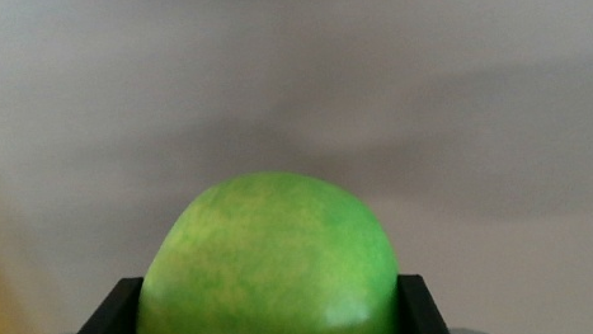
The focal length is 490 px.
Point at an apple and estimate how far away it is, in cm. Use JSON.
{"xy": [268, 313], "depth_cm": 12.3}
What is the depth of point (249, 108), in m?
0.25
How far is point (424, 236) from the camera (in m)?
0.26
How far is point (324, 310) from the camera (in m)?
0.12
